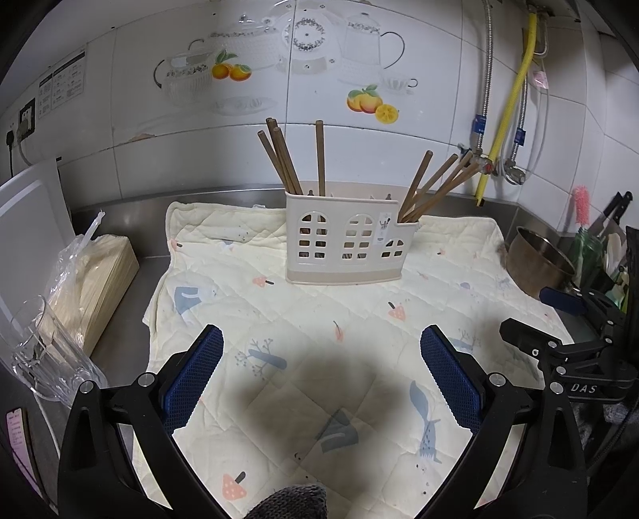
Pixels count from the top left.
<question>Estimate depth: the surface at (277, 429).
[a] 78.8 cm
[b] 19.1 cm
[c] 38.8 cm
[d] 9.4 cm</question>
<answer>[b] 19.1 cm</answer>
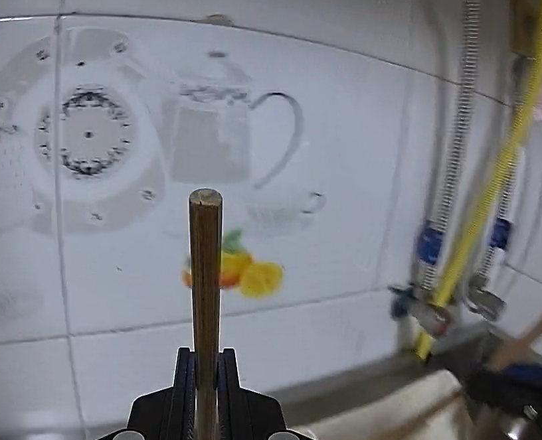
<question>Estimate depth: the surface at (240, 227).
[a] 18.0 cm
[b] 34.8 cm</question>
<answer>[b] 34.8 cm</answer>
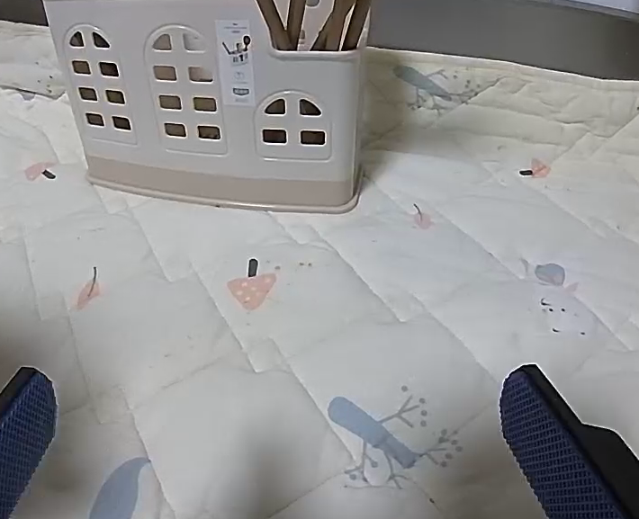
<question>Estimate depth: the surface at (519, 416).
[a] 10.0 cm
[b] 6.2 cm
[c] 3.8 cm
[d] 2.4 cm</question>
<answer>[a] 10.0 cm</answer>
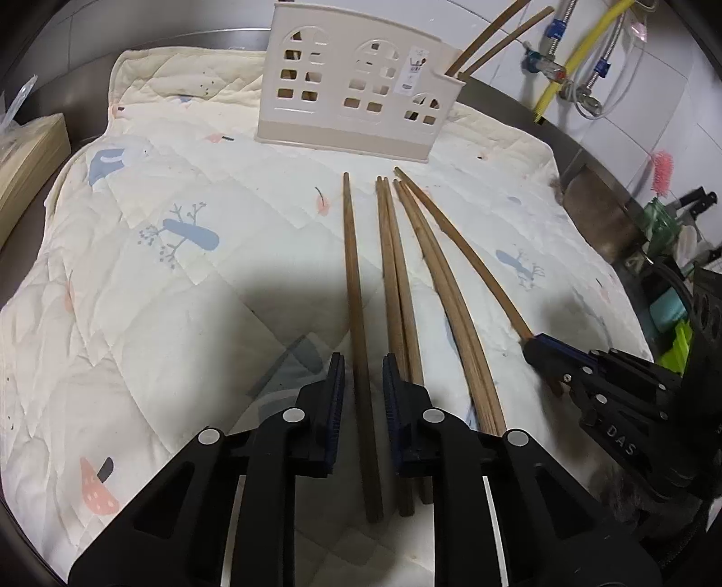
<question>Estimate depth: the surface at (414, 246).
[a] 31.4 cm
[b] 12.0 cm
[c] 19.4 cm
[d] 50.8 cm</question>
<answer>[c] 19.4 cm</answer>
